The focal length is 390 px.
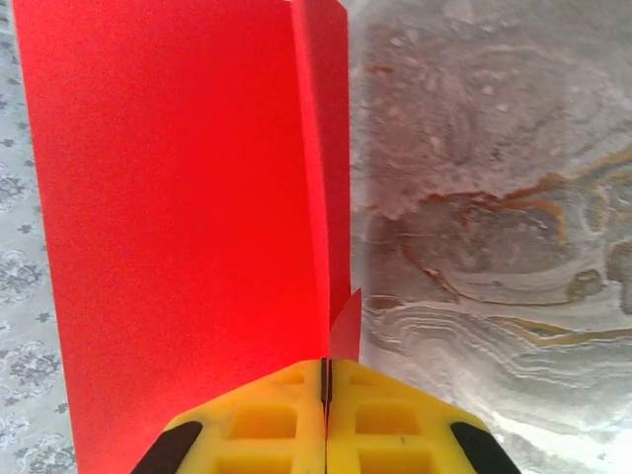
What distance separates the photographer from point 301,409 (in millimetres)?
68

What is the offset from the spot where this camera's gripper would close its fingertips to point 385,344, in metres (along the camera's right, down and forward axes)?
(0.023, 0.006, 0.055)

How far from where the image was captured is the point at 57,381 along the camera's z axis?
0.468 meters

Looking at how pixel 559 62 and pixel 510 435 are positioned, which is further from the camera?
pixel 510 435

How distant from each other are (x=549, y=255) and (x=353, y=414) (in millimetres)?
75

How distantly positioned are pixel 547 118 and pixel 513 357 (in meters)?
0.070

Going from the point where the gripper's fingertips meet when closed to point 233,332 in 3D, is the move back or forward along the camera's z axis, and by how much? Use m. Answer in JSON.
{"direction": "forward", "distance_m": 0.031}

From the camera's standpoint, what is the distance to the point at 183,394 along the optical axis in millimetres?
126

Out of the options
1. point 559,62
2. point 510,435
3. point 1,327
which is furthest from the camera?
point 1,327

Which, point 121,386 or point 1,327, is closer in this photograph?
point 121,386

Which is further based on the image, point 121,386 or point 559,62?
point 121,386

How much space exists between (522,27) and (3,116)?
608 millimetres

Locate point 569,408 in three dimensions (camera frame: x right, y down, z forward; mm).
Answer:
(70, 48, 108)

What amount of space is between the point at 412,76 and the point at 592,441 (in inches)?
4.72

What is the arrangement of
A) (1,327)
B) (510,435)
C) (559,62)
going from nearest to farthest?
(559,62)
(510,435)
(1,327)

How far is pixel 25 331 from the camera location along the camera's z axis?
1.497 feet

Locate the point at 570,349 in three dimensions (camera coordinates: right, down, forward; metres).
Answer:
(0.069, 0.031, 0.106)

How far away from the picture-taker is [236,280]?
0.121m

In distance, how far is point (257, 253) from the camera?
0.121m

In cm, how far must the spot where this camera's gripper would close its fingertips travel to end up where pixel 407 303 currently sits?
5.6

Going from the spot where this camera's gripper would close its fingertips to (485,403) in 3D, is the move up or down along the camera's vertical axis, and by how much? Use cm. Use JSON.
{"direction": "down", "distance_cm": 1.9}

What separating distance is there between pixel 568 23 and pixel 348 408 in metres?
0.106

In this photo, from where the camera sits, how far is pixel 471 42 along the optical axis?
113 millimetres

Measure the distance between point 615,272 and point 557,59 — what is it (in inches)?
2.23

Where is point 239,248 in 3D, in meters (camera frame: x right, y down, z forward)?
(-0.025, 0.003, 0.119)

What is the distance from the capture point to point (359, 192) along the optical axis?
0.483 feet

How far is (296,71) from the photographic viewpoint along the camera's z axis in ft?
0.374
